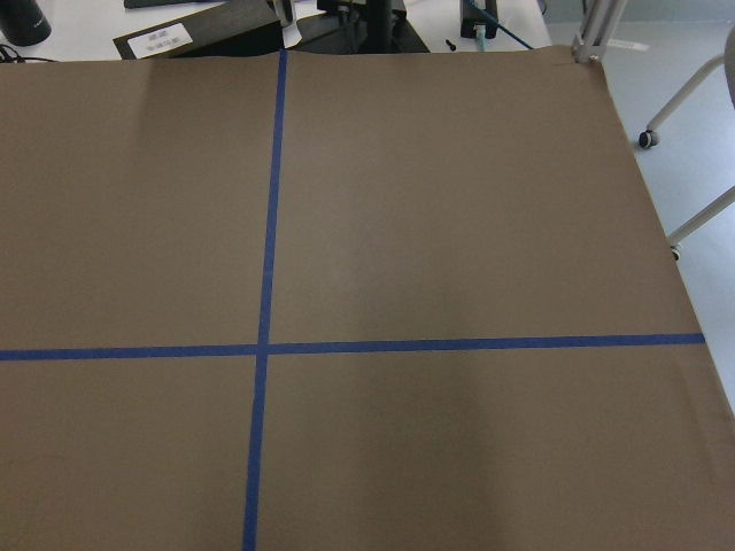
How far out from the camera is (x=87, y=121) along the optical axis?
0.573 m

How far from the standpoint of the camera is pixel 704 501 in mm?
408

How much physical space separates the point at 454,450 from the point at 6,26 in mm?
758

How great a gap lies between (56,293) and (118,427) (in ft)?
0.475

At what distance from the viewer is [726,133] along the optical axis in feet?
5.528

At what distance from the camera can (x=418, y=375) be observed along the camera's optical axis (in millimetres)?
451

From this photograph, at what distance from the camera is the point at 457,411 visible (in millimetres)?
438

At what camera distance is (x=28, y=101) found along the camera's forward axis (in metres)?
0.585

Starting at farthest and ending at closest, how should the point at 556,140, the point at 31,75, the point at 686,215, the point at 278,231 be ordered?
1. the point at 686,215
2. the point at 31,75
3. the point at 556,140
4. the point at 278,231

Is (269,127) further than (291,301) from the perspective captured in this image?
Yes

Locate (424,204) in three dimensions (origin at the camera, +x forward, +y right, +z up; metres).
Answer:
(0.527, 0.056, 0.068)

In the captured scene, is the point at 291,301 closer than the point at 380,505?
No

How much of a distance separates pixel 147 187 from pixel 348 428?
315 millimetres

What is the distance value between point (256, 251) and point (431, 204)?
17.7cm

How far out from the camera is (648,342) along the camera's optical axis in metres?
0.465

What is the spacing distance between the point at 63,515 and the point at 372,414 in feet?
0.814

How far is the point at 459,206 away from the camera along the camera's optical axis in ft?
1.726

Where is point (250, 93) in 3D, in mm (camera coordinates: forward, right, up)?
(591, -130, 201)

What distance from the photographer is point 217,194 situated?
0.532 metres

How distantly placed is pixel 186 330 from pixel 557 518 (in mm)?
341

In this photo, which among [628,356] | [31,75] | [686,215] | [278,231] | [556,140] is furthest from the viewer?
[686,215]

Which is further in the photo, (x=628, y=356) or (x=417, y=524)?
(x=628, y=356)

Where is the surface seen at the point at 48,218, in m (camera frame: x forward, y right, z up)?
(0.519, -0.313, 0.054)
